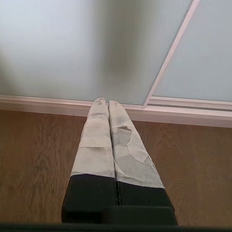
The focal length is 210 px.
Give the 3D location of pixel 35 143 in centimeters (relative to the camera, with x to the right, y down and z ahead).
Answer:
(-28.1, 9.6, 69.1)

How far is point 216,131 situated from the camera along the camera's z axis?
82.3 centimetres

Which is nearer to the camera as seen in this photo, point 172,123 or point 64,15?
point 64,15

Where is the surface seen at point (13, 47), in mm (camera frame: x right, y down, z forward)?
(-250, -170, 476)

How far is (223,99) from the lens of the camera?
68.1cm

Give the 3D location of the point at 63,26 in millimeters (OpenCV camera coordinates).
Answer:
(-112, -191, 430)

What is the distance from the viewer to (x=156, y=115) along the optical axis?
0.76 m

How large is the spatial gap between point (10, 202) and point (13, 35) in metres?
0.49

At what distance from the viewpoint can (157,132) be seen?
781 millimetres

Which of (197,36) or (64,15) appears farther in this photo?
(197,36)

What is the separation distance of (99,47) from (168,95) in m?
0.28

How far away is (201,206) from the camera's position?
27.35 inches

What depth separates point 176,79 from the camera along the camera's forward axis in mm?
591

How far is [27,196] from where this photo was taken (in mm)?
615

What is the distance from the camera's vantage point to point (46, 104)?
0.71 metres

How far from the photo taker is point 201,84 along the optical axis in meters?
0.61

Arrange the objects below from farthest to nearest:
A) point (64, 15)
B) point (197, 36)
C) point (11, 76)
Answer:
1. point (11, 76)
2. point (197, 36)
3. point (64, 15)

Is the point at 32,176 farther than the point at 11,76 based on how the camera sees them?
Yes

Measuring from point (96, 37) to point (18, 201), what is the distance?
0.53 m

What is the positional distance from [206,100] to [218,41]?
0.24 m

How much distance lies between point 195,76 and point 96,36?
29.2 centimetres

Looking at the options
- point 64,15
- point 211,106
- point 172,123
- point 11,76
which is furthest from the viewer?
point 172,123

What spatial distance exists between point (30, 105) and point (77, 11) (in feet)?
1.36
